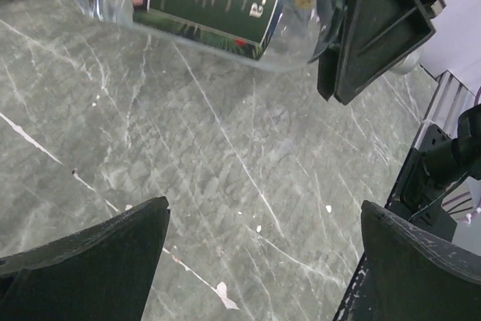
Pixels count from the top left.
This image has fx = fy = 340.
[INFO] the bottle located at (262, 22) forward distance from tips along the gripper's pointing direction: 10.5 centimeters
